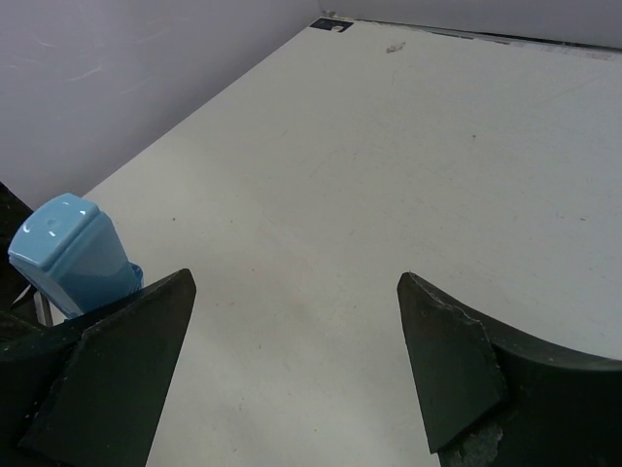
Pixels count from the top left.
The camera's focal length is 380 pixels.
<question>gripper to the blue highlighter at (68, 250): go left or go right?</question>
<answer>Looks like left.</answer>
